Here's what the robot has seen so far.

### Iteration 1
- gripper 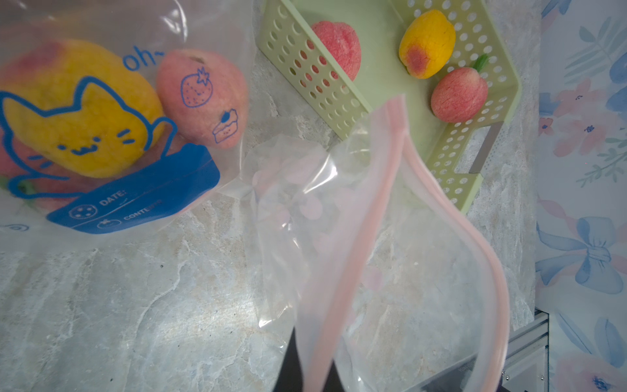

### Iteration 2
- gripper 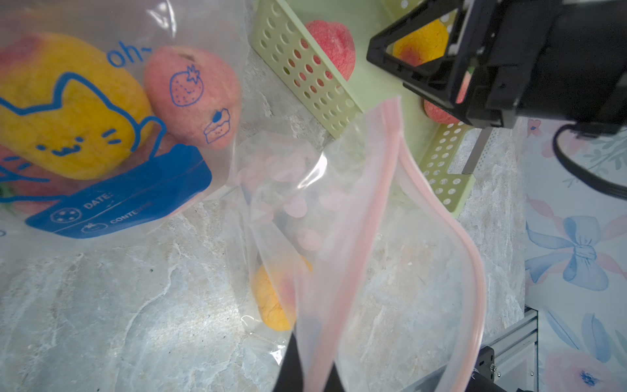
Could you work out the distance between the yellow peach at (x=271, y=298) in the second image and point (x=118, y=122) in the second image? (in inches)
Best guess: 6.8 inches.
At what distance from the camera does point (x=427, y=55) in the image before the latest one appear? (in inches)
Somewhere near 11.0 inches.
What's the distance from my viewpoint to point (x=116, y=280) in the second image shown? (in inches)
It's 7.3 inches away.
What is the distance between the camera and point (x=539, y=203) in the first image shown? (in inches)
Around 20.2 inches.
